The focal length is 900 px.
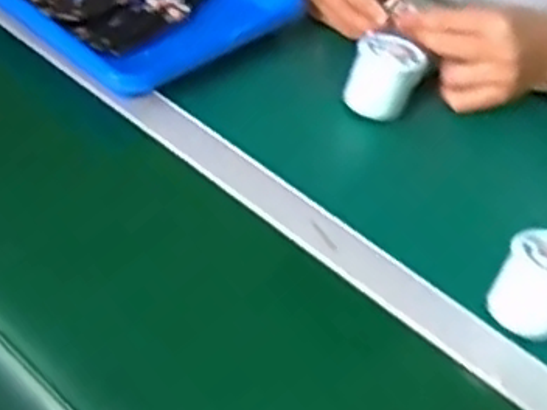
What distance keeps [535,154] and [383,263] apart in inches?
9.82

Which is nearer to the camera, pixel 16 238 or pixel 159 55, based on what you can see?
pixel 159 55

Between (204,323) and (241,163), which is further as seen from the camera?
(204,323)

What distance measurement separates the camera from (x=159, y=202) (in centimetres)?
144.9

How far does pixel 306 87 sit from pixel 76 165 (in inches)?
23.60

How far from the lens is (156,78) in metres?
0.803

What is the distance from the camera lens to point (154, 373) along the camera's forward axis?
63.14 inches

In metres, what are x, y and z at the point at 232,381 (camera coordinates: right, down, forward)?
(-0.076, 0.316, 1.626)

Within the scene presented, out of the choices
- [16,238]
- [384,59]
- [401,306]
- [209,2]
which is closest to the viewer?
[401,306]

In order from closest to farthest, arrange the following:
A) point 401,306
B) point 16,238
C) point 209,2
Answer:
point 401,306, point 209,2, point 16,238

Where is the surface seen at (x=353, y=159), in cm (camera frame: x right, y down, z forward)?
(7.2, -4.4, 88.9)

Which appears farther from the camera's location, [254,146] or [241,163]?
[254,146]

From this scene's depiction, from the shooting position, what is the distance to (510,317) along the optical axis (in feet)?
2.269

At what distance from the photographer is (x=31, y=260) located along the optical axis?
4.864 feet

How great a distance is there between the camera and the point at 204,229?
1493 millimetres

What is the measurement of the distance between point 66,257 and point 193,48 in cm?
74.0

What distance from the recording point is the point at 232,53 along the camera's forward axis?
0.884 meters

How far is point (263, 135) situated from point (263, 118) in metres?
0.018

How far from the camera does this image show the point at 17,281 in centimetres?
149.7

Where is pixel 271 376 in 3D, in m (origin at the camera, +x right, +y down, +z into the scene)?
(-0.008, 0.306, 1.634)

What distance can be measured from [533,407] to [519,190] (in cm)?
30.7

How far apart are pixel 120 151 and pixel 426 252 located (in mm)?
587

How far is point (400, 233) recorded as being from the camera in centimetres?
92.1
